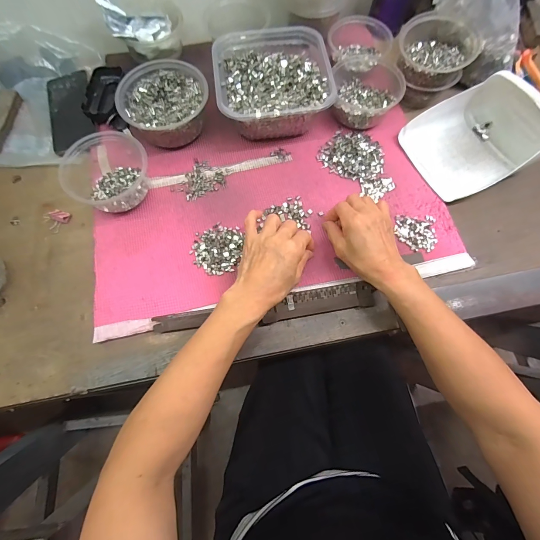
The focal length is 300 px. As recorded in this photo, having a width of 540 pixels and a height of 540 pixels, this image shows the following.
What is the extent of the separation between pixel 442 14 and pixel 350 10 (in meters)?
0.21

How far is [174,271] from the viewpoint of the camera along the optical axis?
42.3cm

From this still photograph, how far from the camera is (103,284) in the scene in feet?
1.36

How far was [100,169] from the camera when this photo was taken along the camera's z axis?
47.8 centimetres

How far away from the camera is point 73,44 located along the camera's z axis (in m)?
0.52

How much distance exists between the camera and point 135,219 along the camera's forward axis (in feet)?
1.46

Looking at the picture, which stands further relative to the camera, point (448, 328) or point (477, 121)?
point (477, 121)

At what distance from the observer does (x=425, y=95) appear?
1.635ft

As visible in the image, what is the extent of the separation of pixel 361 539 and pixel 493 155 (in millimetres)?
567

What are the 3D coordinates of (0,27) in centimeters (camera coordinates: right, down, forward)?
(-43.4, -39.2, 48.3)

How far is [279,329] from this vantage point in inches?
15.96

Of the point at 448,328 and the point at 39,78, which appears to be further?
the point at 39,78

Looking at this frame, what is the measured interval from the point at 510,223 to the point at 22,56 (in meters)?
0.85

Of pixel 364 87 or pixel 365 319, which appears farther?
pixel 364 87

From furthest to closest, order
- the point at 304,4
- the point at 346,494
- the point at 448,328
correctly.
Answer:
the point at 304,4, the point at 346,494, the point at 448,328

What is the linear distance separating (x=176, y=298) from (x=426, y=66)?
508mm

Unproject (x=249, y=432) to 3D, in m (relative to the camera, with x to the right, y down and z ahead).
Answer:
(-0.034, 0.273, 0.503)

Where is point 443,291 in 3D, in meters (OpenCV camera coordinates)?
(0.240, 0.030, 0.414)

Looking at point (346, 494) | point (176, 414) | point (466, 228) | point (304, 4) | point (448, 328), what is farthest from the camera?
point (304, 4)

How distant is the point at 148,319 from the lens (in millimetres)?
400

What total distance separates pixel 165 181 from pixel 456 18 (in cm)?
52.4

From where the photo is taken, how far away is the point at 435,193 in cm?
45.8

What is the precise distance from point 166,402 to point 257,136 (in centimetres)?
39.5
